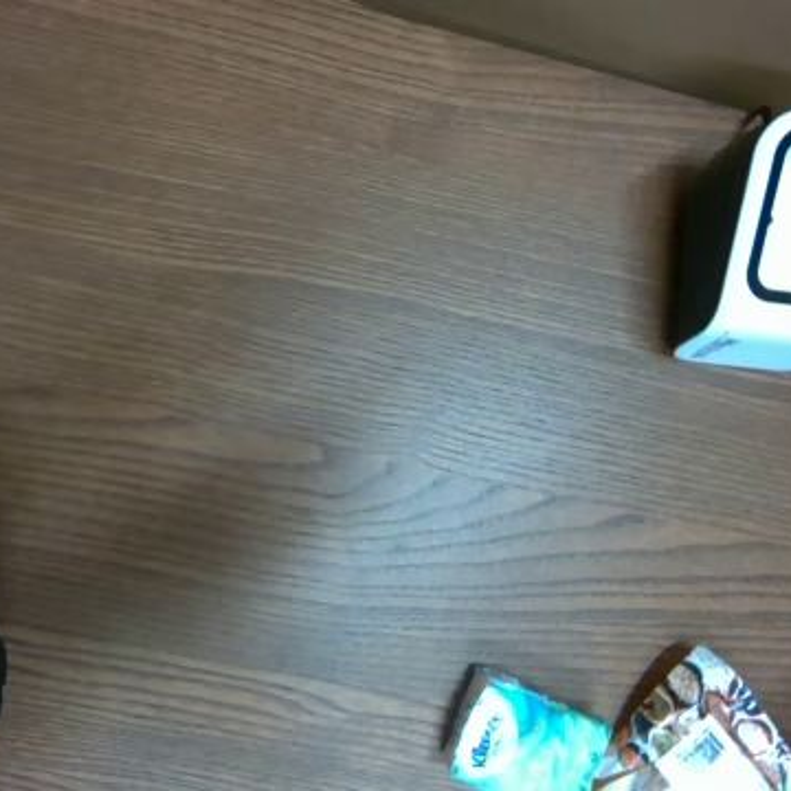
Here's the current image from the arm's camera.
Centering the tool tip on the teal packet calls for a sideways translation of 8 cm right.
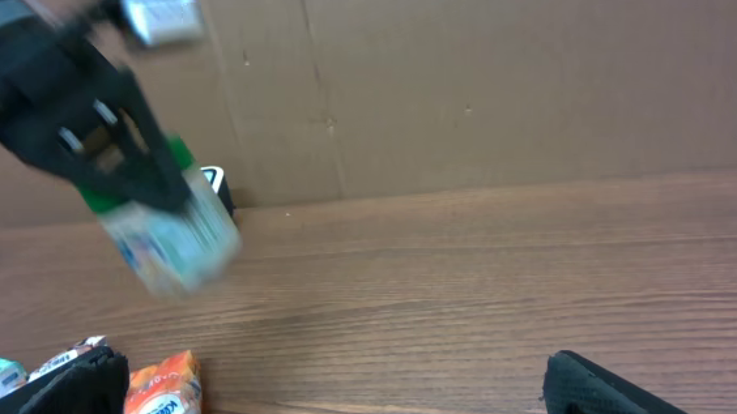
Centering the tool tip on the orange packet calls for a sideways translation of 13 cm left.
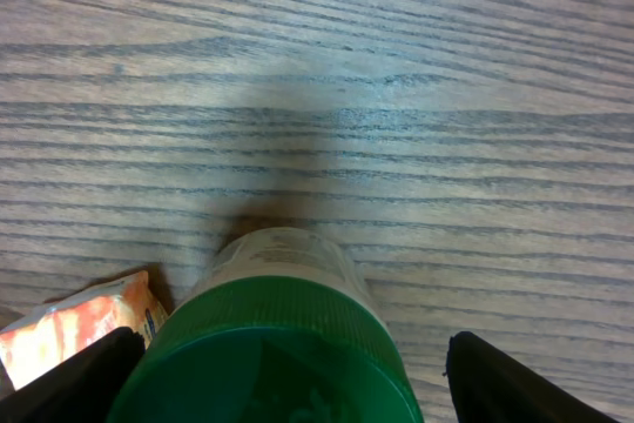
Centering the tool tip on the orange packet calls for a sideways translation of 8 cm left.
